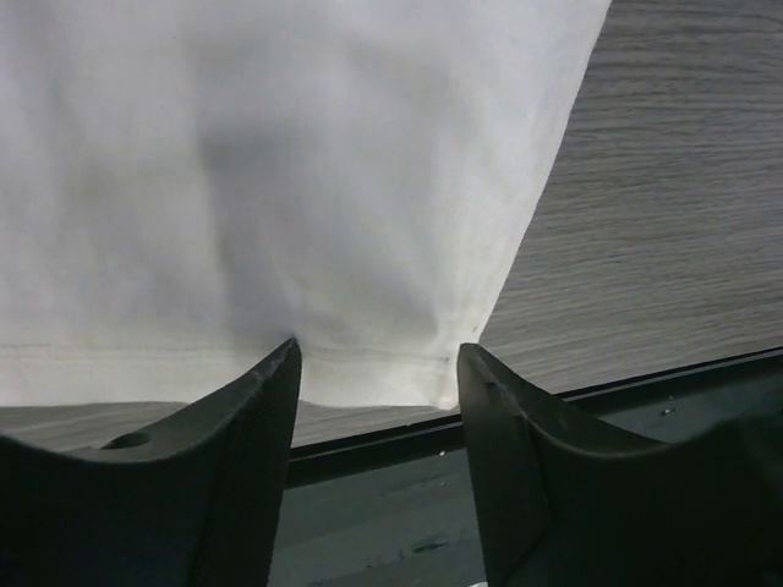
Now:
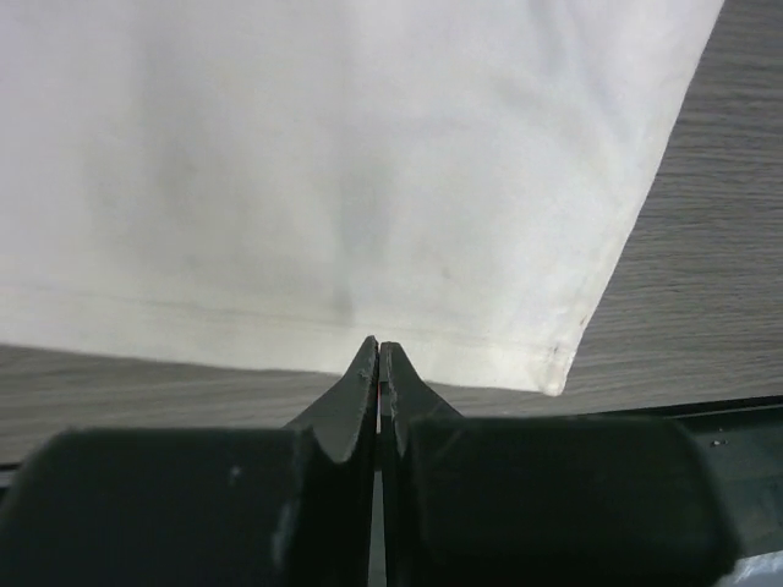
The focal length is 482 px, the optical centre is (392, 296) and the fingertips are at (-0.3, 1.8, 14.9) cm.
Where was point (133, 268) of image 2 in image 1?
out of view
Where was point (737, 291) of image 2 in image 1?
[685, 256]
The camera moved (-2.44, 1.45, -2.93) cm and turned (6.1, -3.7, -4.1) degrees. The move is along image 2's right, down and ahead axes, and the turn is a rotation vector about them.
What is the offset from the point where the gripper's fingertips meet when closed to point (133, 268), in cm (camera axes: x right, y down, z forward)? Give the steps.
Same point in image 1: out of view, so can't triangulate
Estimated depth ~ 14.9 cm
Right of the camera = (x - centre x) * depth / focal length = (133 - 392) * 14.9 / 482 = -8.0 cm
Down from the camera = (y - centre y) * depth / focal length = (268 - 296) * 14.9 / 482 = -0.9 cm
Offset = (right, down, depth) - fingertips = (-8.0, -0.9, 14.9) - (-0.3, 1.8, 14.9) = (-7.7, -2.7, 0.0) cm
Between the fingers? no
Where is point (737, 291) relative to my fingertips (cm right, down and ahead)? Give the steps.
Same point in image 1: (685, 256)
Lens distortion: small
Corrected for the turn = (685, 256) rotated by (-6.1, 3.7, 4.1) degrees = (730, 330)
Parallax in y = 330 - 291 = 39 px
Pixels from centre = 330 - 296 = 34 px
Depth = (focal length * move down - pixels from centre * move ahead) / parallax = (482 * 1.45 - 34 * (-2.93)) / 39 = (698.9 - (-99.62)) / 39 = 798.52 / 39 = 20.5 cm
Right of the camera ~ 14.9 cm
Down from the camera ~ -0.2 cm
Offset = (right, down, depth) - fingertips = (14.9, -0.2, 20.5) - (-0.3, 1.8, 14.9) = (15.2, -2.0, 5.6) cm
Between the fingers? no
